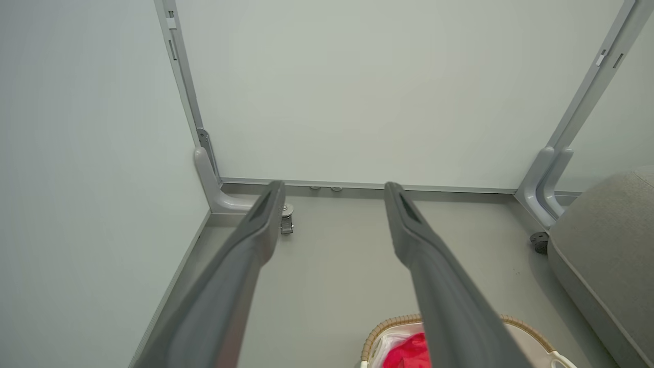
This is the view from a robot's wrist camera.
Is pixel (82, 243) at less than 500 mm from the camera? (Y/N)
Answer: Y.
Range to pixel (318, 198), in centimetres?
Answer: It's roughly 81.2 cm from the lens.
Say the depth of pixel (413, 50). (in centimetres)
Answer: 54.6 cm or so.
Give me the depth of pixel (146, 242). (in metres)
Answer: The depth is 0.400 m.
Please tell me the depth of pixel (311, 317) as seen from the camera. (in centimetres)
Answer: 52.0 cm from the camera.
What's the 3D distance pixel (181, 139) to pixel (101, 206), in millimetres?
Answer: The distance is about 211 mm.
